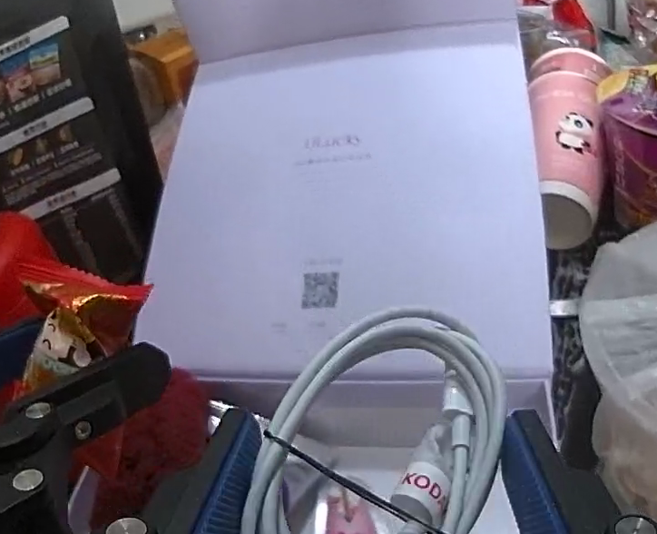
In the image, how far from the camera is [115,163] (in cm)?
33.0

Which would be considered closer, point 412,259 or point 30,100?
point 412,259

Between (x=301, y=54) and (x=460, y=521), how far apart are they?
12.48 inches

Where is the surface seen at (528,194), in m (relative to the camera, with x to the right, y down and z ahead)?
(0.099, -0.036, 0.265)

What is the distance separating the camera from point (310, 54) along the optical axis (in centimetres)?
34.9

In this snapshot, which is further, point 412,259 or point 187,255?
point 187,255

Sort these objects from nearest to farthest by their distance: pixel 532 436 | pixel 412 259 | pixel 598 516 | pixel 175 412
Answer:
pixel 598 516 < pixel 532 436 < pixel 175 412 < pixel 412 259

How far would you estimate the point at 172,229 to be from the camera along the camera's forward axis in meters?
0.325

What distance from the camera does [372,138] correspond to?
30.6cm

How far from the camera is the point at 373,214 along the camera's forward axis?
28.7cm

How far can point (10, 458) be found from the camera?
0.107 metres

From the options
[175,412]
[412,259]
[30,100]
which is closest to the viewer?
[175,412]

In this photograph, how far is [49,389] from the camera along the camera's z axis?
0.434 ft

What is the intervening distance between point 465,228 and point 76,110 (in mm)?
238

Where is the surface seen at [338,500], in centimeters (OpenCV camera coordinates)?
(0.3, 11.6, 26.2)

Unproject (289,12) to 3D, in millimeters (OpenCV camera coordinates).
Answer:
(-28, -166, 338)

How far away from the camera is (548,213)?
14.44 inches

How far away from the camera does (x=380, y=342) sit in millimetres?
117

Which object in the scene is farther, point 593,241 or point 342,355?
point 593,241

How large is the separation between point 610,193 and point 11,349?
1.277 feet

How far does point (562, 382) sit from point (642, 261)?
4.15 inches

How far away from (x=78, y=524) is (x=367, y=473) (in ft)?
0.495

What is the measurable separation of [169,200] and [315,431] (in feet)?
0.538
